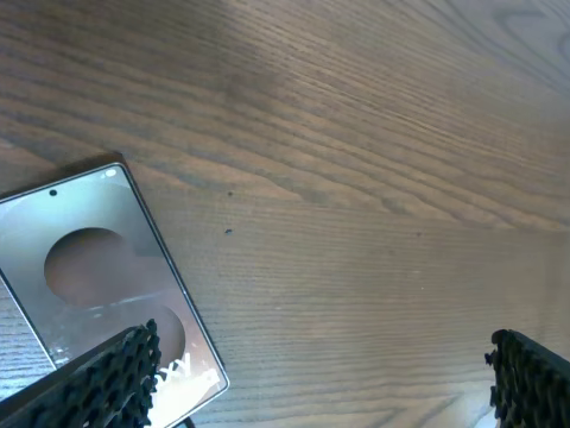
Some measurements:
Tell me how far the end effector's fingertips are from the phone seen at column 68, row 235. Give it in inches. A rough figure will do.
=> 7 inches
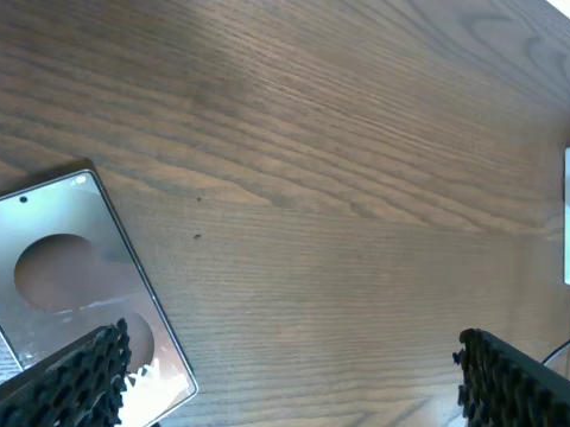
Tell me how far the end effector's fingertips are from the phone seen at column 40, row 244. Give it in inches. A rough figure will do.
=> 7 inches
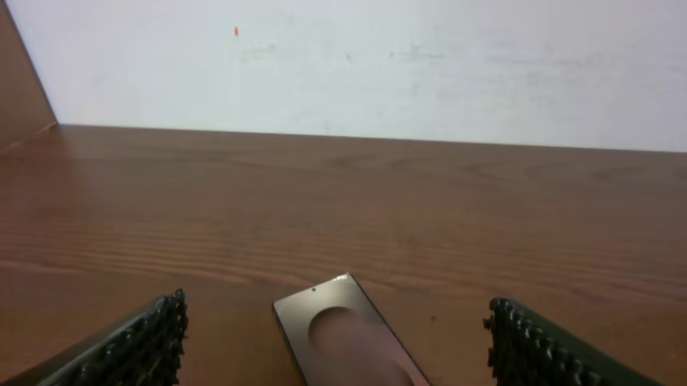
Tell me how far the end effector's fingertips are from the phone seen at column 347, row 349. Give it in inches. A rough figure will do.
=> 7 inches
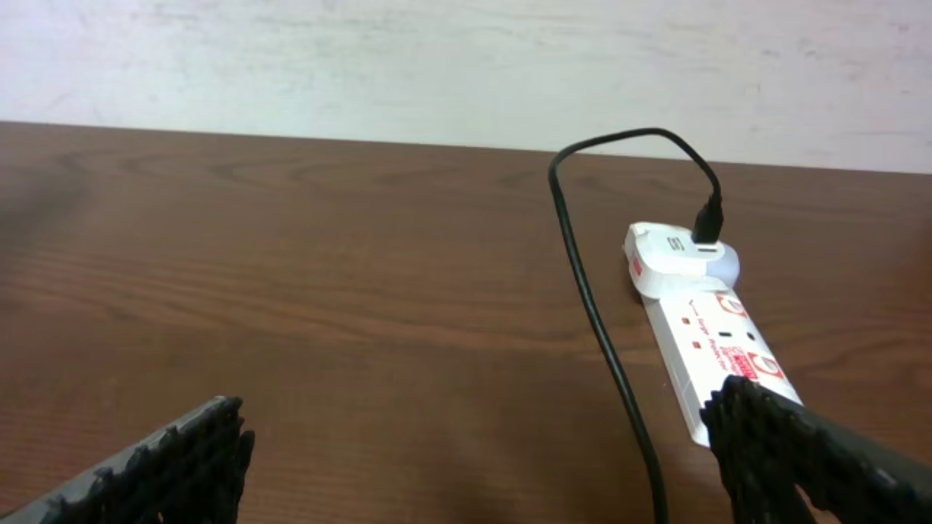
Tell me how far the end effector's fingertips are from the white adapter seen at column 685, row 274. Give it in inches. A rough figure will do.
=> 11 inches
